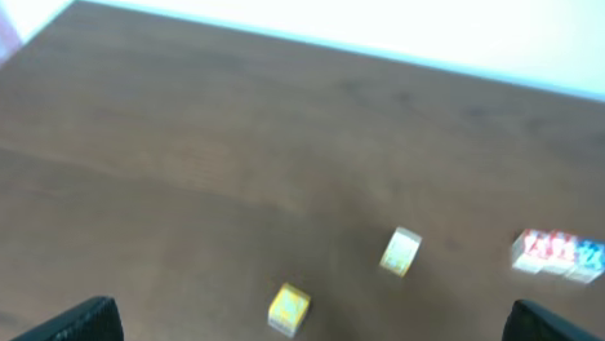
Looking at this photo, what's the depth of point <134, 337>? I need it in cm. Use a full sentence.
The range from the camera to point <134, 337> is 40.4 cm.
Estimate depth: point <477, 274>. I need it in cm. Use a full sentence.
The range from the camera to point <477, 274> is 47.3 cm.
What's the depth to point <479, 65>? I need it in cm. Use a full sentence.
Measured from the camera, point <479, 65> is 71.6 cm away.
Length of the straight line joining point <203, 70> and point <272, 98>? I need it in cm. Use a full sentence.
A straight line from point <203, 70> to point <272, 98> would be 12.5 cm long.
